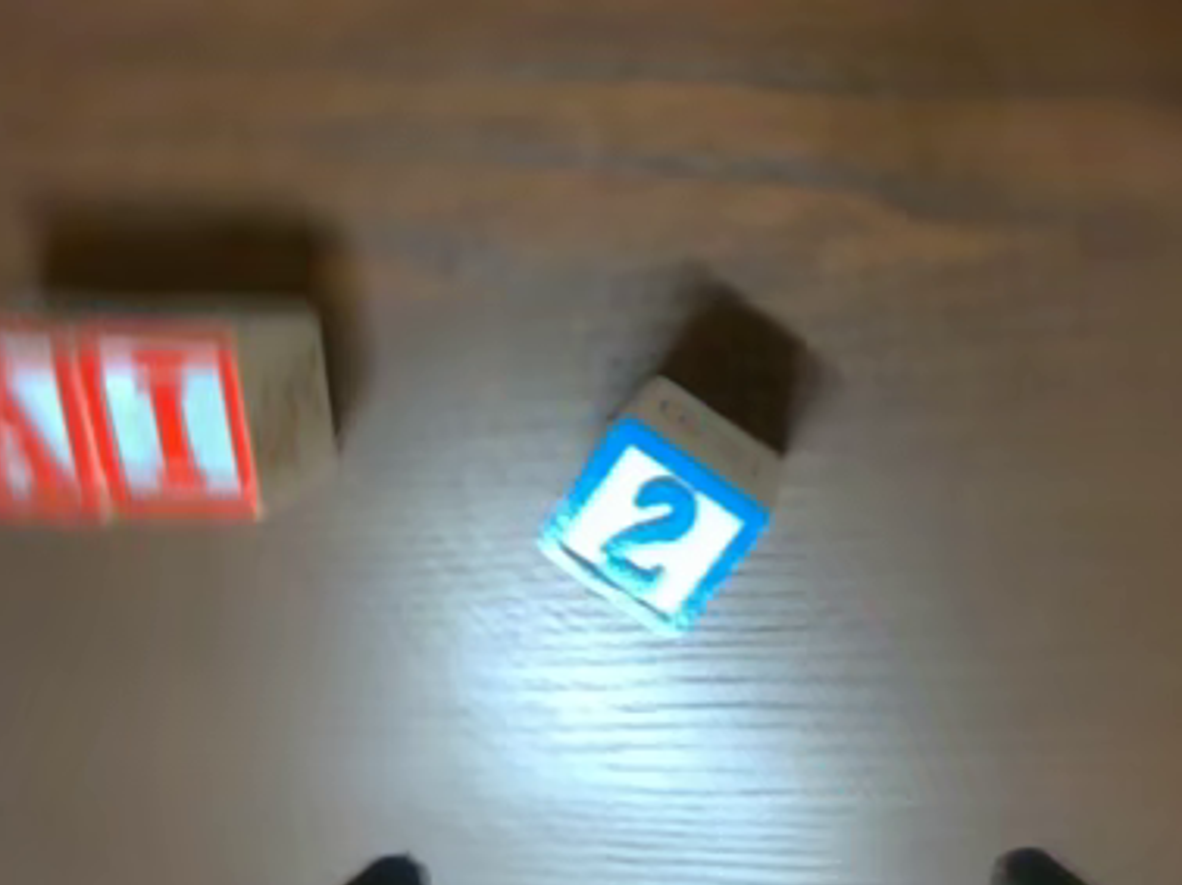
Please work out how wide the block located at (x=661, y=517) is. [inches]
1.1 in

